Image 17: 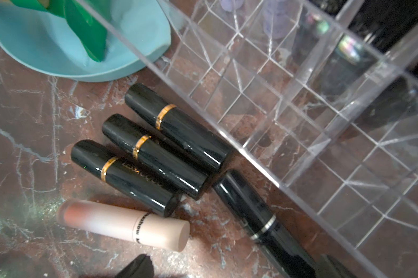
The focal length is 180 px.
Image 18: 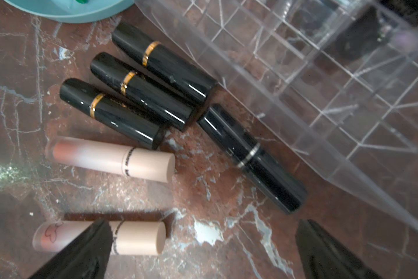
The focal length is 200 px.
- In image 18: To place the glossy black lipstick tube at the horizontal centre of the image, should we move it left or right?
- Left
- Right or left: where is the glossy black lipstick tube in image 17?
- Left
